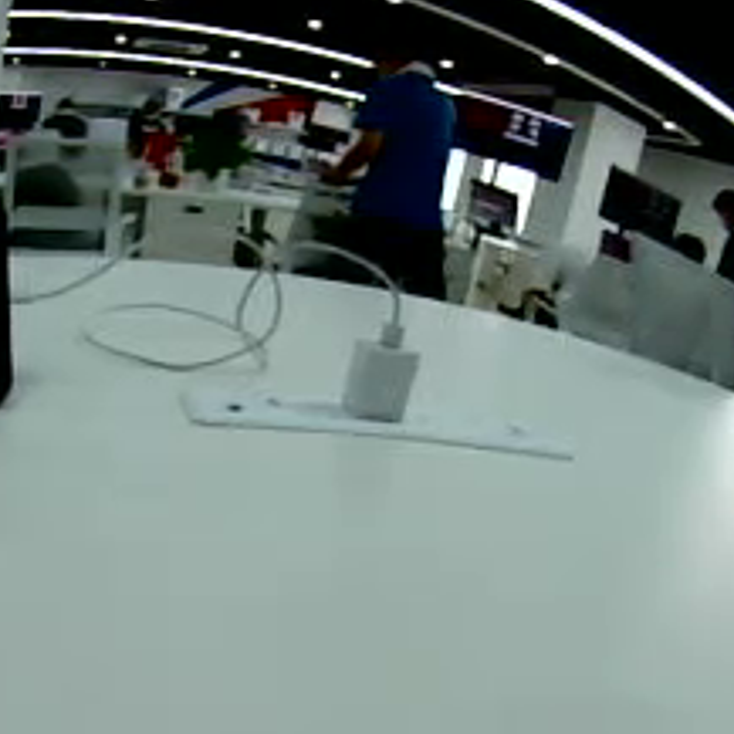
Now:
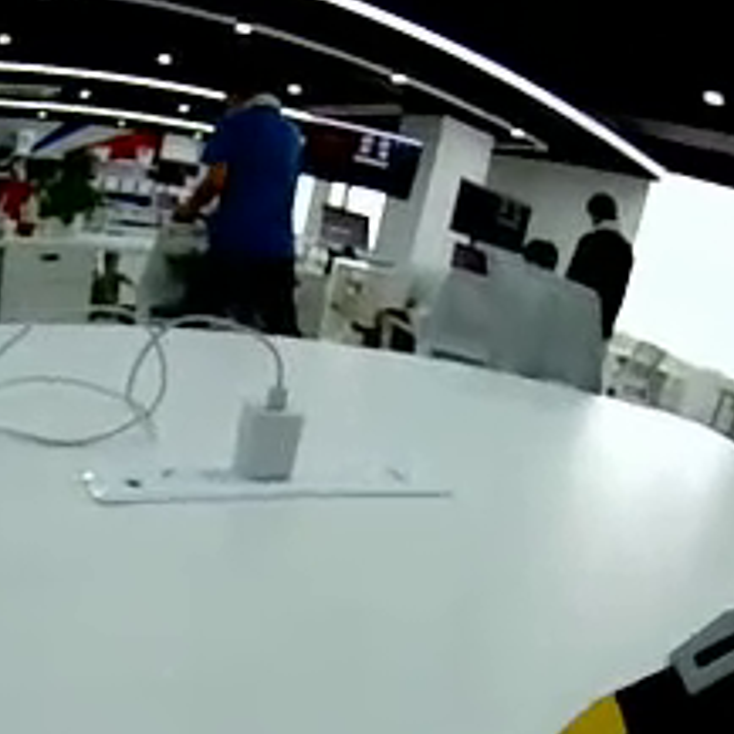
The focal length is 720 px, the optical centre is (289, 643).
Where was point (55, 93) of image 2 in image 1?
[204, 51]
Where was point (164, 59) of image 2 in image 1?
[314, 24]
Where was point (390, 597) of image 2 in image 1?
[492, 548]
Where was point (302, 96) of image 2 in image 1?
[455, 71]
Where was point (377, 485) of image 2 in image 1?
[495, 441]
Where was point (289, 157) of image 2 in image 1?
[441, 130]
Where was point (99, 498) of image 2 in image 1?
[199, 420]
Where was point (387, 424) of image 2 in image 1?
[514, 388]
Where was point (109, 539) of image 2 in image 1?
[202, 459]
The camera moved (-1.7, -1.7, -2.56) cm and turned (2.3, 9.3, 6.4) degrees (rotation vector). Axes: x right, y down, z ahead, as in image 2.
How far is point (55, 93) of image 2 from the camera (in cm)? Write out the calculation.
Match in image 1: (204, 51)
Lens distortion: too large to triangulate
Depth: about 489.3 cm
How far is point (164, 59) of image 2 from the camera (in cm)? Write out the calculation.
Match in image 1: (314, 24)
Lens distortion: too large to triangulate
Depth: about 471.4 cm
